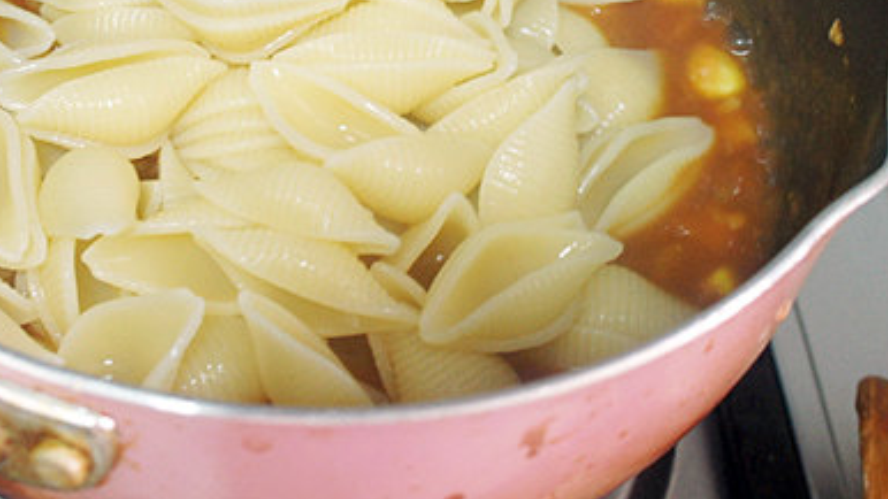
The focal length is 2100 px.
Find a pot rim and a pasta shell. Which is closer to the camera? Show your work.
Pot rim: pixel (295, 419), depth ≈ 26.6 cm
Pasta shell: pixel (106, 93), depth ≈ 37.1 cm
Depths: 26.6 < 37.1
Closer: pot rim
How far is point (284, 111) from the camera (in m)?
0.376
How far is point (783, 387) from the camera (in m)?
0.367
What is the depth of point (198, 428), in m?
0.270
